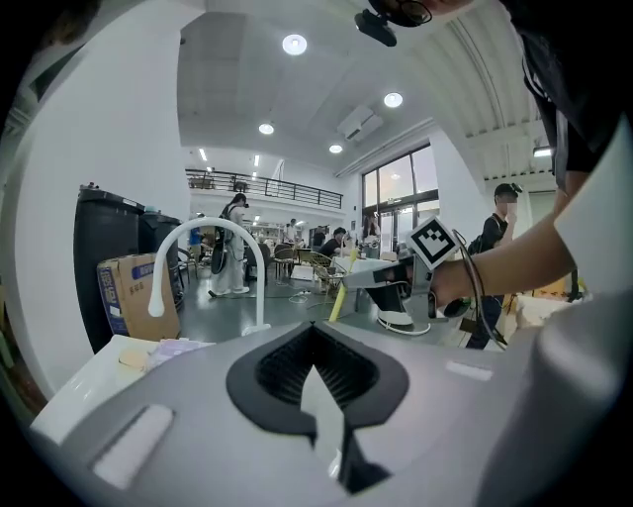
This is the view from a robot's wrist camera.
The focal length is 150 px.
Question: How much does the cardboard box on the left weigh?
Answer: The photo can't show how much the box weighs.

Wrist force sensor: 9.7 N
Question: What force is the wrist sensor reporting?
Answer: 9.7 N

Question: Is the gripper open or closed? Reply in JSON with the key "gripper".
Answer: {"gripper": "open"}

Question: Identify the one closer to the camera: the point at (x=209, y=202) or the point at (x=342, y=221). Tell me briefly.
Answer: The point at (x=209, y=202), it seems.

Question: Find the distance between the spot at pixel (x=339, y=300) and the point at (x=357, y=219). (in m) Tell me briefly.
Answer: It's about 6.7 m.

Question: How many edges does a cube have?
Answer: 12 edges

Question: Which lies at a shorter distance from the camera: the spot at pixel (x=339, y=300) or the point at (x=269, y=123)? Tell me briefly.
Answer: the spot at pixel (x=339, y=300)

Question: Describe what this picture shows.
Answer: A wide-angle view of a bright indoor space with a curved white tube, a cardboard box beside dark bins, an arm reaching in from the right with a black-and-white square marker near it, and several people in the background.

